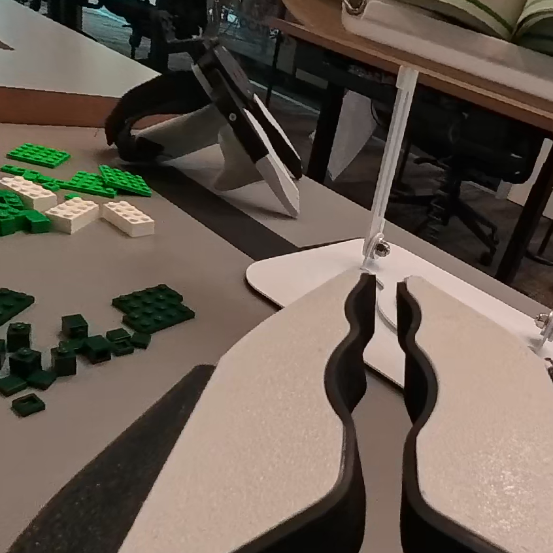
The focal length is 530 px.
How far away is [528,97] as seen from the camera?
0.248 m

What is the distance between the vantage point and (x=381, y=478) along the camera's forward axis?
211 millimetres

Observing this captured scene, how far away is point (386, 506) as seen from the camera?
0.653ft

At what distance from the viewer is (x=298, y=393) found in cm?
8.8

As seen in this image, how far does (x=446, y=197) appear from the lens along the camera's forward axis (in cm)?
252.2
